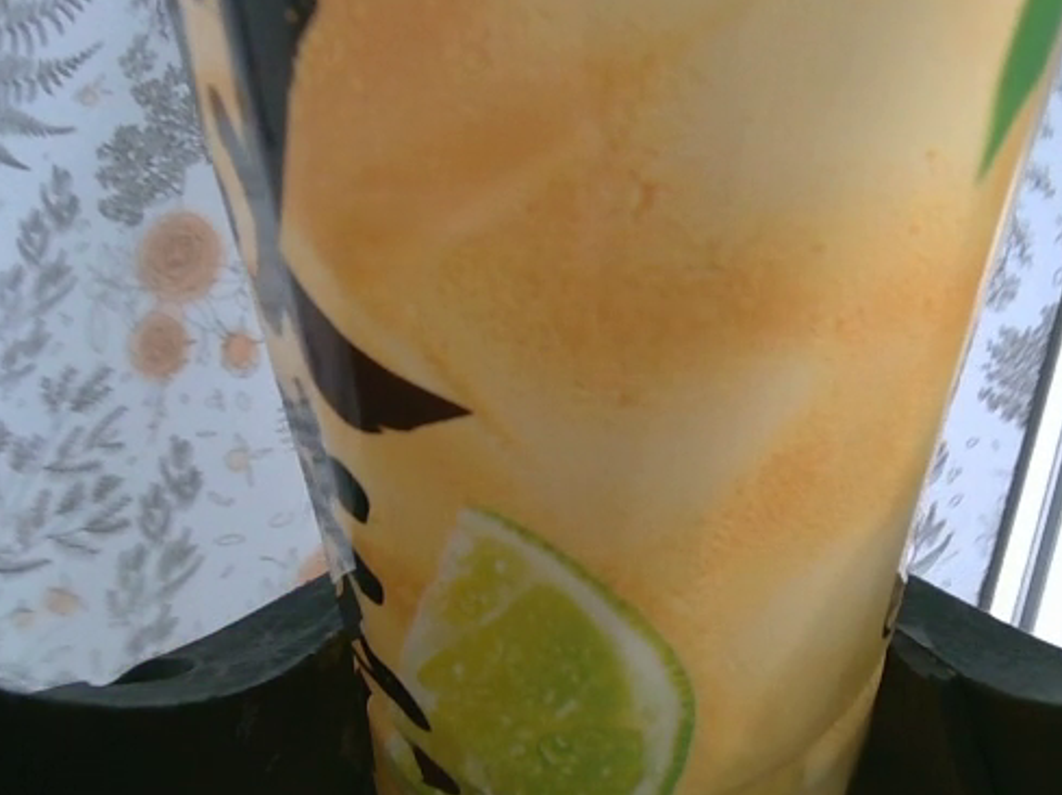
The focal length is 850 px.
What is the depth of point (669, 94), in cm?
4.9
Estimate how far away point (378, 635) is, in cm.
7.5
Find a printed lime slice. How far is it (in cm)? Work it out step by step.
Pixel: (554, 698)
Opposite edges: (404, 649), (674, 784)
Span in the image = sqrt((674 - 404)^2 + (784 - 649)^2) = 302 px
True span: about 2.6 cm
Depth = focal length * true span / span in the image = 850 * 2.6 / 302 = 7.3 cm
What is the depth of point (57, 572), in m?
0.375
